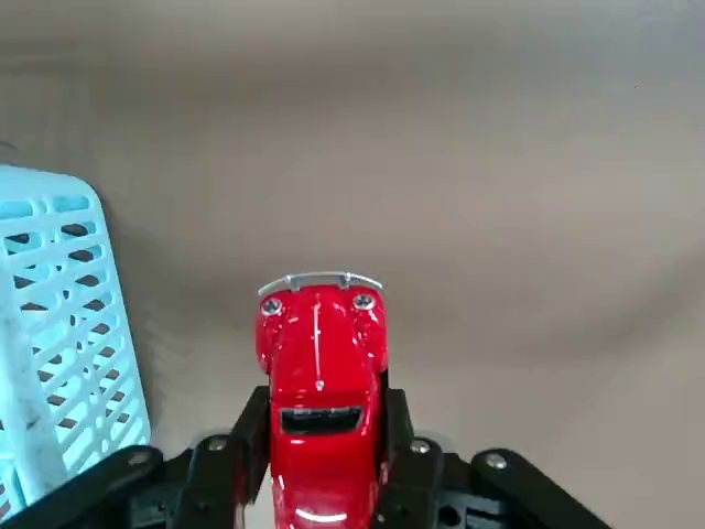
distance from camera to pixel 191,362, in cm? 39
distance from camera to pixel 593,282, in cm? 39
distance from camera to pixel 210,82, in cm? 34
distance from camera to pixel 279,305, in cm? 15
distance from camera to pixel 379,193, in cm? 36
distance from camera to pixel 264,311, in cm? 15
